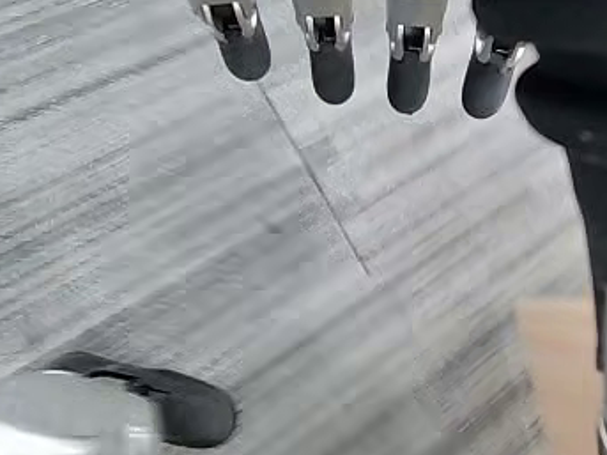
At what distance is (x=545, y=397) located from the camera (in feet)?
2.072

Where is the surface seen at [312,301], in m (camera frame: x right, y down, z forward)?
(0.011, 0.086, 0.635)

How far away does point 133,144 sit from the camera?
0.612 metres

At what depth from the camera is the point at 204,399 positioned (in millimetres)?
567

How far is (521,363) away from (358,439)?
0.234 m

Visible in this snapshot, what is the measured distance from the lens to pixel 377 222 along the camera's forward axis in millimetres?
665

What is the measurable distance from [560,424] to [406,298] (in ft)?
0.757

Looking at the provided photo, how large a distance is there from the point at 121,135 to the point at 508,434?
57.7 centimetres

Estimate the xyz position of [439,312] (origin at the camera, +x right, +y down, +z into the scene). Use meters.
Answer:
(0.169, 0.106, 0.668)

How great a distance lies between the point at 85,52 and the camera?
611 mm

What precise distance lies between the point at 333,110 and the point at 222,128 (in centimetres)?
13.4

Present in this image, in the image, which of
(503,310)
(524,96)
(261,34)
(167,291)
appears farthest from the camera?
(503,310)

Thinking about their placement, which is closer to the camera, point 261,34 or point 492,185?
point 261,34

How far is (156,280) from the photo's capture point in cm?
60.0

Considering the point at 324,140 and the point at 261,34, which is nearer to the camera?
the point at 261,34

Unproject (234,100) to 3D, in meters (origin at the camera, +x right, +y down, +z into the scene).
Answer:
(-0.076, -0.143, 0.642)

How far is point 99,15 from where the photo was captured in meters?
0.620

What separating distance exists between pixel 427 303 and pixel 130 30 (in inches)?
17.90

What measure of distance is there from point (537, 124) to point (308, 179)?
58.4cm

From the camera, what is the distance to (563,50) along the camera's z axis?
0.189ft

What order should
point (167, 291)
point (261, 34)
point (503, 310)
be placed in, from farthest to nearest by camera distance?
point (503, 310)
point (167, 291)
point (261, 34)

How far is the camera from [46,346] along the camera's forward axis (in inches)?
22.53

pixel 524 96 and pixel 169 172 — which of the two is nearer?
pixel 524 96
